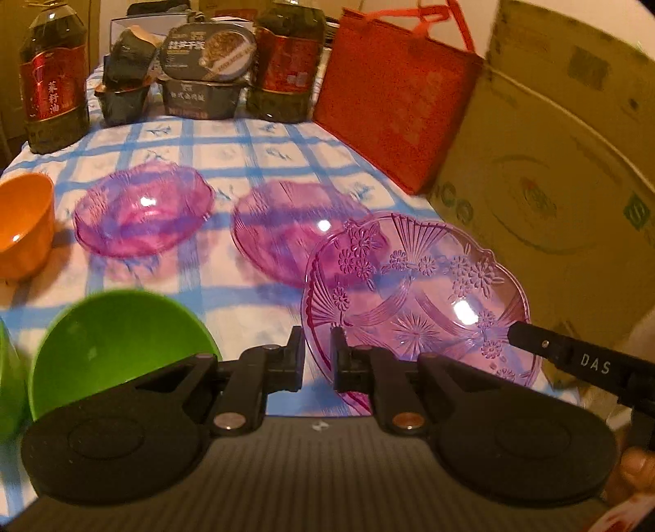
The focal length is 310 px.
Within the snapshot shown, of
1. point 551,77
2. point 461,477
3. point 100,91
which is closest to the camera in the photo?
point 461,477

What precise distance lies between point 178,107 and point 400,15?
1.644ft

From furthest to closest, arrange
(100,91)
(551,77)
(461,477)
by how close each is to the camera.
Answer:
1. (100,91)
2. (551,77)
3. (461,477)

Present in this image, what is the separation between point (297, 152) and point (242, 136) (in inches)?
4.62

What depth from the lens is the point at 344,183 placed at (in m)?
0.503

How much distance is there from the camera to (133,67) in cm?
42.5

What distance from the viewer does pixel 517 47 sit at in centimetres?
27.8

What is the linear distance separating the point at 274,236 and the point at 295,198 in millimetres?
65

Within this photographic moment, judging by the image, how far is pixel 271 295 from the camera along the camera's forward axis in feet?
1.045

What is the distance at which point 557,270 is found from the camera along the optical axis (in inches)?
11.71

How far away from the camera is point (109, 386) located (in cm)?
19.2

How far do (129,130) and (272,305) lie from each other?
494 mm

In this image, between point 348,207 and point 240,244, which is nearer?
point 240,244

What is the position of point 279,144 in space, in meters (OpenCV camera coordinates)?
(-0.076, -0.220, 0.554)

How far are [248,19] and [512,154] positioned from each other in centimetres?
147.6

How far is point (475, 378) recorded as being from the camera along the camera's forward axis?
0.260ft

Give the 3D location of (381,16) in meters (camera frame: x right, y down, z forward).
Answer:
(0.120, -0.469, 0.443)

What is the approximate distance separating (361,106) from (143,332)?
544 mm

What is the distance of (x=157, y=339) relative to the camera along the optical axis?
0.212 metres

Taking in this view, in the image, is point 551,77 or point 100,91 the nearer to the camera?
point 551,77

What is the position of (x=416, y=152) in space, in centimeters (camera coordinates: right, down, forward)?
(17.0, -18.7, 49.3)

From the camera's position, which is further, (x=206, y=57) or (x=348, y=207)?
(x=206, y=57)

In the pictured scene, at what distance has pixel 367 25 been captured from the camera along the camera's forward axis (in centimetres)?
44.5
